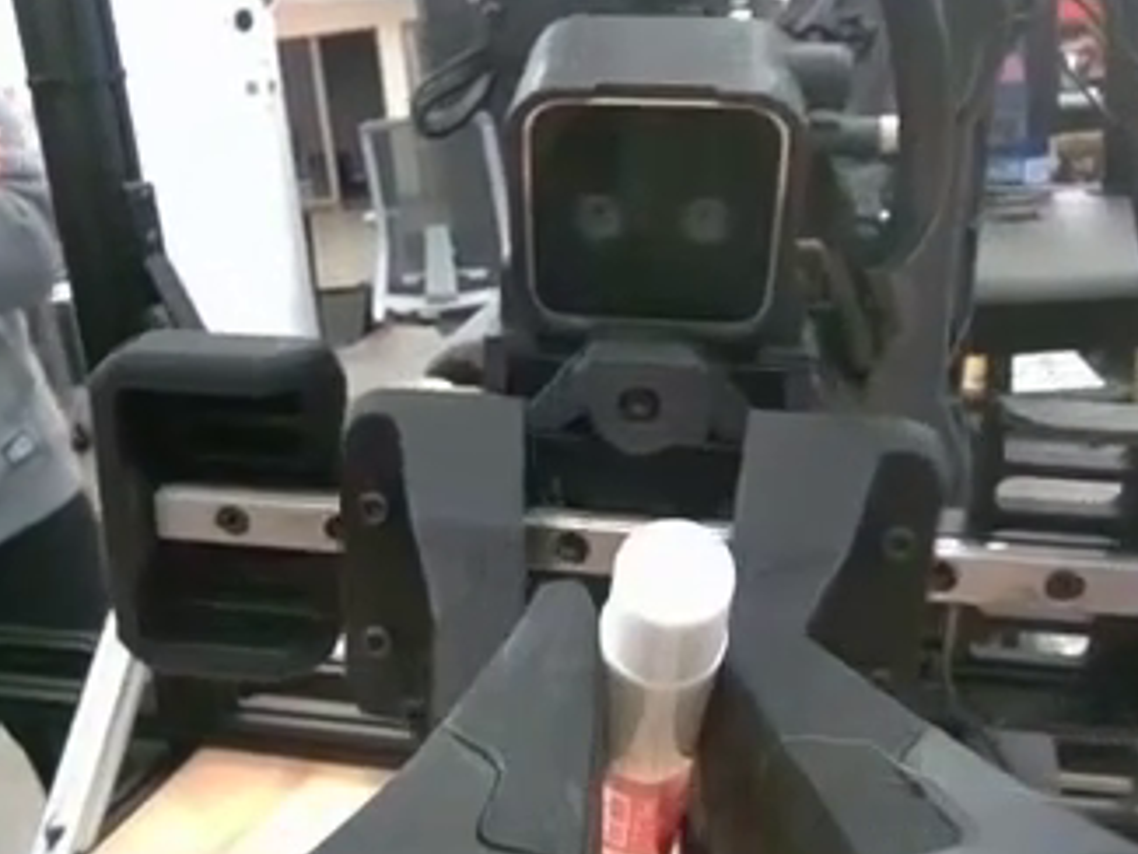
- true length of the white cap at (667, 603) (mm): 13
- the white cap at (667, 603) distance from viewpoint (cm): 8.6
